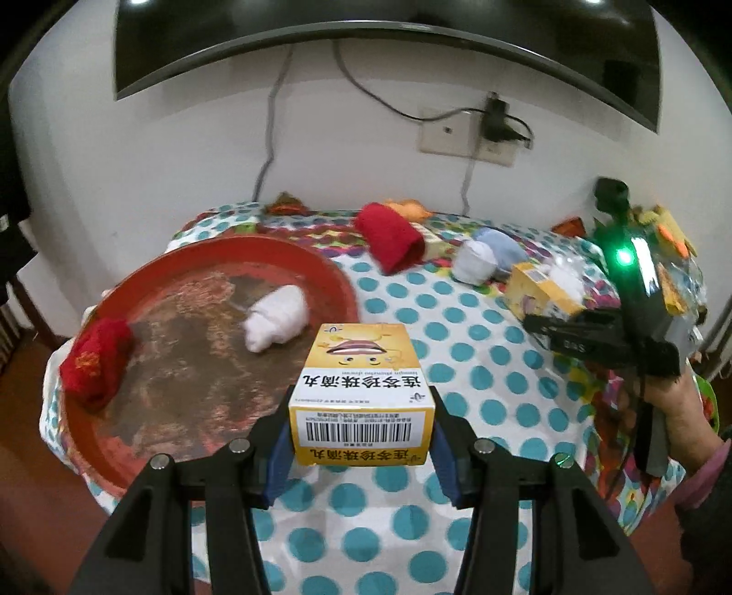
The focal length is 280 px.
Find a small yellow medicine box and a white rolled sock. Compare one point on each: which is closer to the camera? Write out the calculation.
Small yellow medicine box: at (362, 394), depth ≈ 9.9 cm
White rolled sock: at (277, 316), depth ≈ 23.9 cm
Compare the depths: 9.9 < 23.9
Closer to the camera: small yellow medicine box
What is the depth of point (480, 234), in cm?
36.2
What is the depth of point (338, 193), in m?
0.464
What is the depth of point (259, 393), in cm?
21.3
